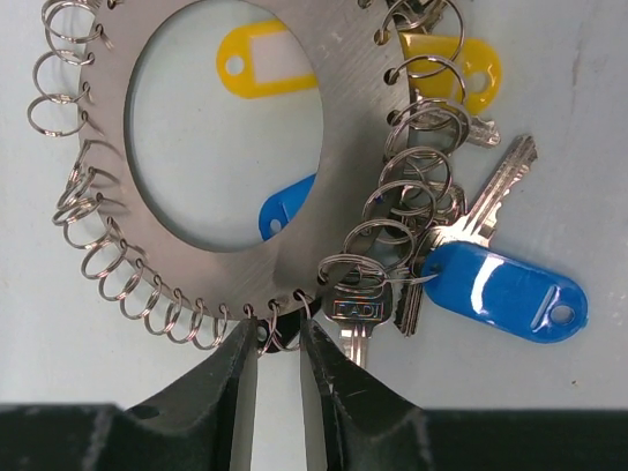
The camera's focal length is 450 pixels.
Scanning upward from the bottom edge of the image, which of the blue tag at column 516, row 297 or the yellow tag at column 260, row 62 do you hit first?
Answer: the blue tag
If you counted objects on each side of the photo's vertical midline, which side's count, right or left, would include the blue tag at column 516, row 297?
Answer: right
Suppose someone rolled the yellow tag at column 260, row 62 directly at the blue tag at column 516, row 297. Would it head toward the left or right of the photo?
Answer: right
